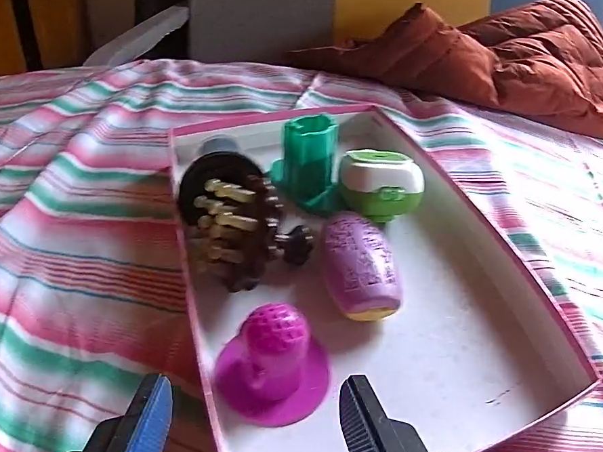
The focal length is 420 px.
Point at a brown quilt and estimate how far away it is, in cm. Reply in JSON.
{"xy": [541, 61], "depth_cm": 42.1}
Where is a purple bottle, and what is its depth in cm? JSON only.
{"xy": [356, 257], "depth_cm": 21.8}
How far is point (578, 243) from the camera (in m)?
0.270
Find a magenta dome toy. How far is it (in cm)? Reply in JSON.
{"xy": [269, 373], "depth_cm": 17.5}
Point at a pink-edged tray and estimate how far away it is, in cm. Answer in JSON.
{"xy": [477, 358], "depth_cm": 20.1}
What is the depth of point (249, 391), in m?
0.194
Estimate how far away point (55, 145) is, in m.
0.391
